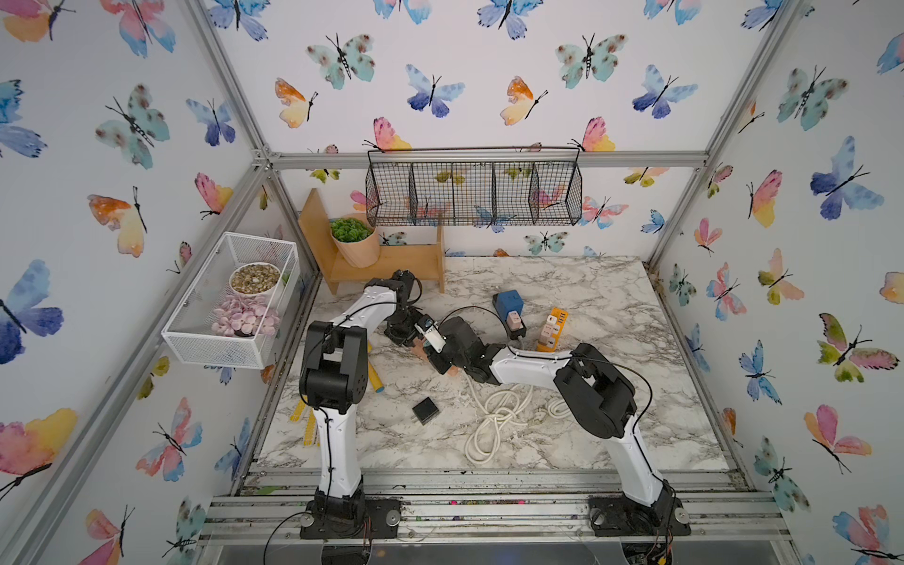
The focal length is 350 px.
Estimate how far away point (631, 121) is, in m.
0.899
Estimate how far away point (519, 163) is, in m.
0.941
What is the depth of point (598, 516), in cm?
74.9
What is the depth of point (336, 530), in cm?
68.7
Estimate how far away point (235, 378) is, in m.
0.858
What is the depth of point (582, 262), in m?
1.234
